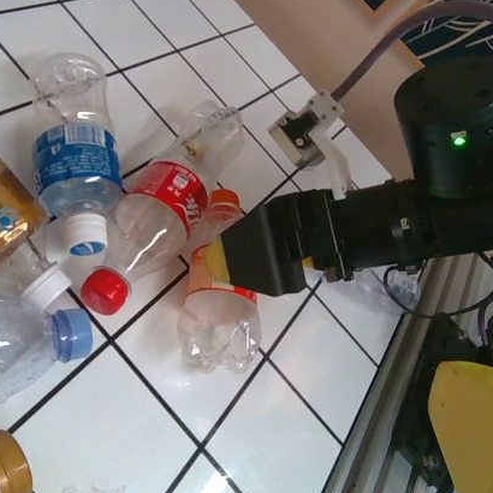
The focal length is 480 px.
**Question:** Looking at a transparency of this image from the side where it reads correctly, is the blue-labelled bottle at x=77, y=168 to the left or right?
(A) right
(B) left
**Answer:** (B) left

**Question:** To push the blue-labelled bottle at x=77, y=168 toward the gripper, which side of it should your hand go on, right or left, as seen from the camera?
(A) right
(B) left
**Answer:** (B) left

